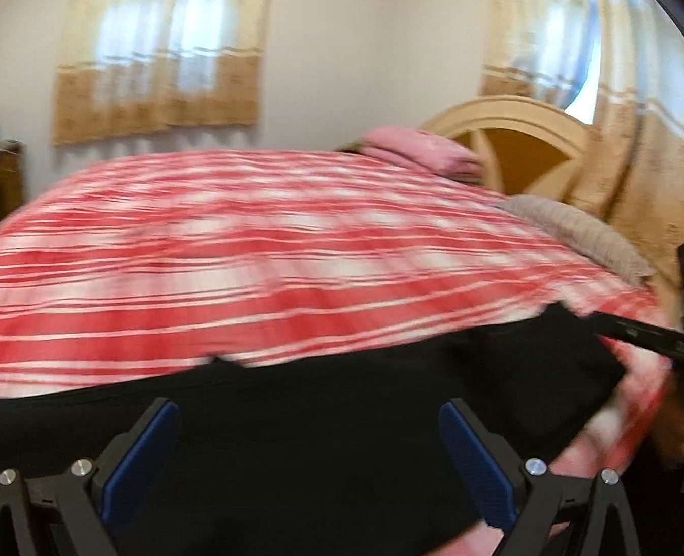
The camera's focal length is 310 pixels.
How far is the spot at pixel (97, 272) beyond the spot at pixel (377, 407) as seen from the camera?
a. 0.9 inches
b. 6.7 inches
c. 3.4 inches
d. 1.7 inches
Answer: c.
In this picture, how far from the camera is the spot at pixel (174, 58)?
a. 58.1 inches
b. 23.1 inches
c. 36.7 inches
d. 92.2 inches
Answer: a.
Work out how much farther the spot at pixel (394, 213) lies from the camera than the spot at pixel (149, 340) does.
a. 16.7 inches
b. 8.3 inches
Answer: a.
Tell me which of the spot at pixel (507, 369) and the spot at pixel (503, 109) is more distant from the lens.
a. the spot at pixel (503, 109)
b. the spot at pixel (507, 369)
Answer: a.
